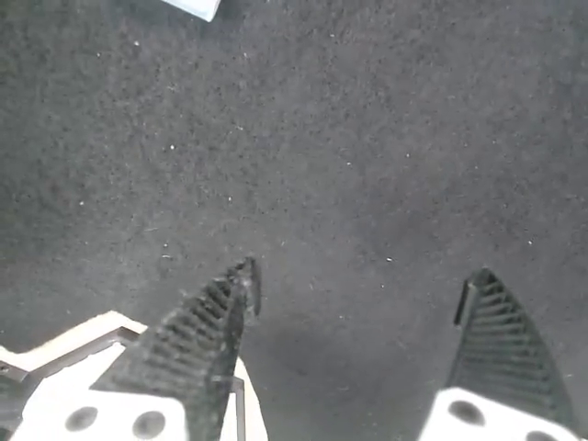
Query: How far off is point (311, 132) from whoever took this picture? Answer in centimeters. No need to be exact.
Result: 17 cm or so.
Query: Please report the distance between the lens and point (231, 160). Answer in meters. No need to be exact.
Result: About 0.17 m.
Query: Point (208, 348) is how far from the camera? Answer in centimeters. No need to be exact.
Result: The camera is 9 cm from point (208, 348).
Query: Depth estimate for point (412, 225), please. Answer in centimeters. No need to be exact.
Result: I'd estimate 18 cm.
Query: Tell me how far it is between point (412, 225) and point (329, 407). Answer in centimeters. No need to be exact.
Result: Somewhere around 11 cm.
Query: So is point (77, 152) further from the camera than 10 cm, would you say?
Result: Yes
